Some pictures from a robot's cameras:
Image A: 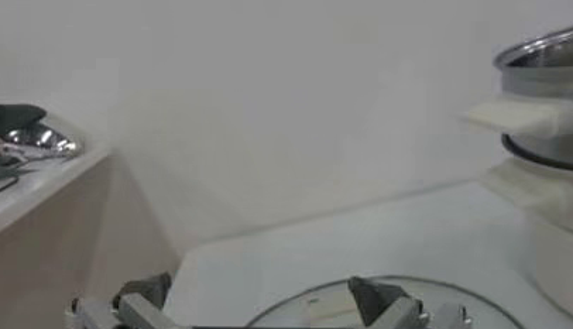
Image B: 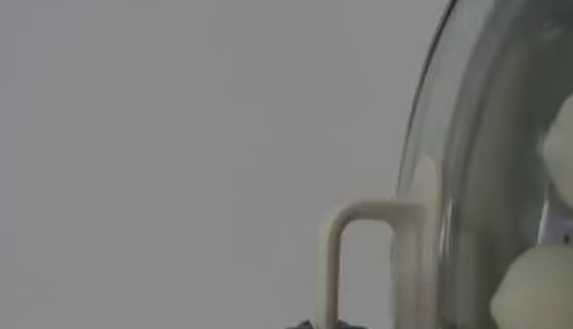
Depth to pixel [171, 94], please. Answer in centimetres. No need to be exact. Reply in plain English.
I'd estimate 55 cm.
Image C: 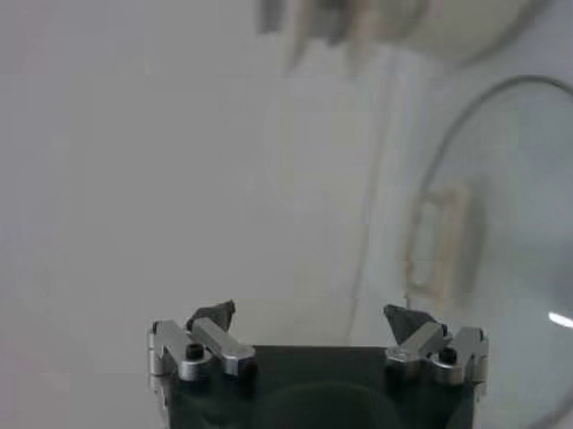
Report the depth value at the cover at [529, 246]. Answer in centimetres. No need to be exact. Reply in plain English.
Close to 27 cm.
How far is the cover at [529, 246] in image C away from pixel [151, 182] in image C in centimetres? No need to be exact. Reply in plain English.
About 57 cm.
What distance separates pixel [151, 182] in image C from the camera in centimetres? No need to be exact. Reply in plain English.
It's about 66 cm away.
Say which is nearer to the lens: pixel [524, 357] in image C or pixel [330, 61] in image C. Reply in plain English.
That's pixel [524, 357] in image C.
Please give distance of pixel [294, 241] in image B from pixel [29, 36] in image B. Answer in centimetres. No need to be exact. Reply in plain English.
Best guess: 37 cm.
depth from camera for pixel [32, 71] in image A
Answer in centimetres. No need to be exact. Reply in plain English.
It's roughly 69 cm from the lens.
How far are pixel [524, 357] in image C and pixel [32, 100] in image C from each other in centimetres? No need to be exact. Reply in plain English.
Around 77 cm.
